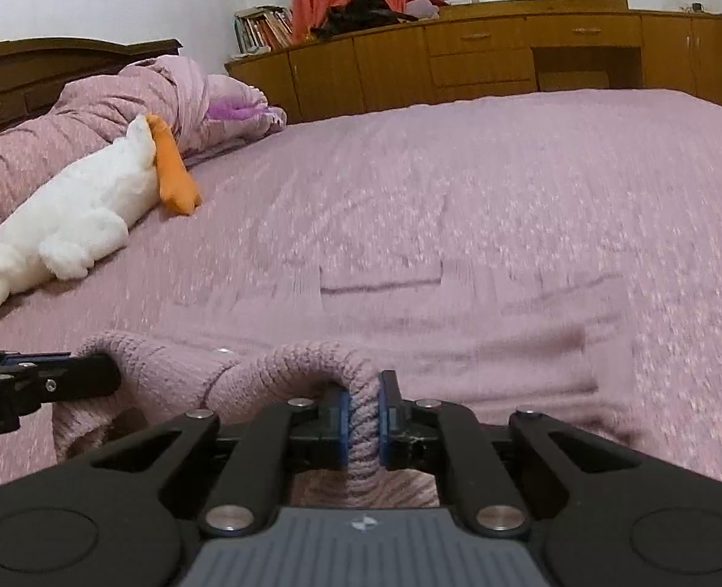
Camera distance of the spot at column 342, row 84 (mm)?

2294 mm or so.

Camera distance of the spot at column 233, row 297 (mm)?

531 mm or so.

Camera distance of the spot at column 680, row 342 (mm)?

304 mm or so.

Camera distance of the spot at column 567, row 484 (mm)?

62 mm or so.

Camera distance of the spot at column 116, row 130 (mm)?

1051 mm or so.

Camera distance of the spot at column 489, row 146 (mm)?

880 mm or so.

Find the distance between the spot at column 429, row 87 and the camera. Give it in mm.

The depth is 2185 mm.

